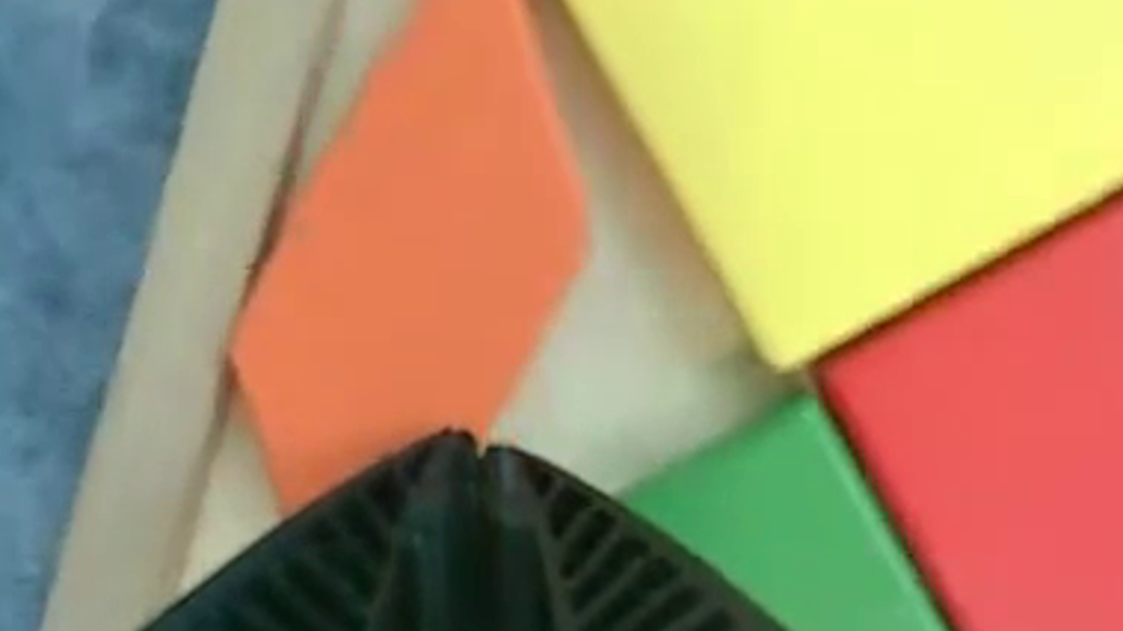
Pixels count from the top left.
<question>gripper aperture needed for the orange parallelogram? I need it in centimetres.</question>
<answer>2.6</answer>
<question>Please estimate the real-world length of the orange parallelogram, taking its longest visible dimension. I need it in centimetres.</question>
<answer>5.0</answer>
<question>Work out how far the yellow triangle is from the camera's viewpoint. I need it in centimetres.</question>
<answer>12.2</answer>
